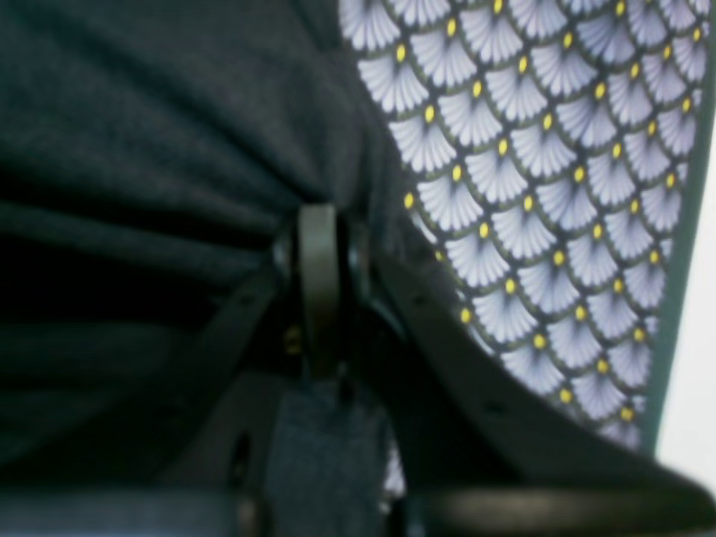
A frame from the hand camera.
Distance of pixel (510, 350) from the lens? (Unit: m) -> 0.194 metres.
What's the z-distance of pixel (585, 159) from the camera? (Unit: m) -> 0.201 metres.
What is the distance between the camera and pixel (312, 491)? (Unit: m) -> 0.152 metres.
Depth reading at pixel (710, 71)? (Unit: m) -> 0.223 metres.
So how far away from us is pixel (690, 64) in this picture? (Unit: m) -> 0.218 metres.
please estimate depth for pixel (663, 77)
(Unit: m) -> 0.213 metres.
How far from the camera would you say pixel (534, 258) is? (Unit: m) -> 0.196 metres.
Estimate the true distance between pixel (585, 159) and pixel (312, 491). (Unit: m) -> 0.191 metres.
